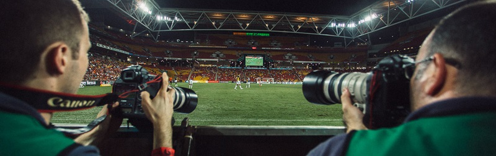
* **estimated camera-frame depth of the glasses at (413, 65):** 59.0 cm.
